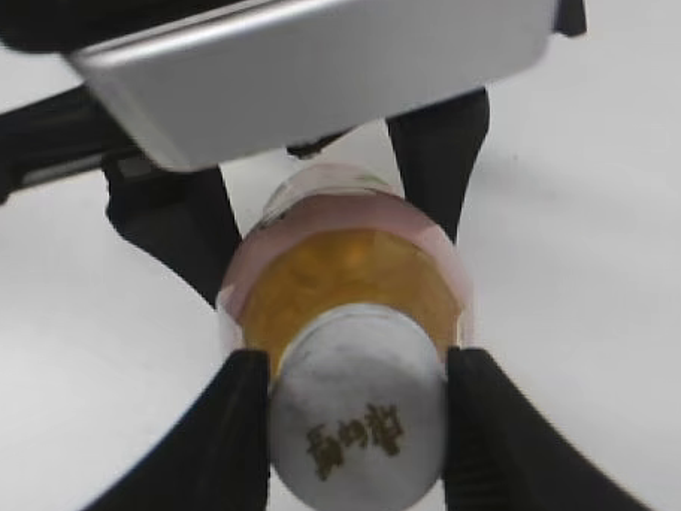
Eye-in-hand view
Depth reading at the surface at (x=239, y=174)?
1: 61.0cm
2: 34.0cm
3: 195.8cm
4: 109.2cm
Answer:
2
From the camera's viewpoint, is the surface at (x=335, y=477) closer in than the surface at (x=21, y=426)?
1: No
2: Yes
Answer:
2
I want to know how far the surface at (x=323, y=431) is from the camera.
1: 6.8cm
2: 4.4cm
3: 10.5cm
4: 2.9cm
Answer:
3
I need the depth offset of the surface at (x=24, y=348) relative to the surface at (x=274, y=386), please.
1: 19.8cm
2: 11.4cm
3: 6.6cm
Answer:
1
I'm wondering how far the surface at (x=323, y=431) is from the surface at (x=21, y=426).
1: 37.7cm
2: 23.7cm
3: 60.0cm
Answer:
2
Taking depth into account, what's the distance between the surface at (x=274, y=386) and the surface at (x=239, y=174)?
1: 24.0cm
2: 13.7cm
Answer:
1
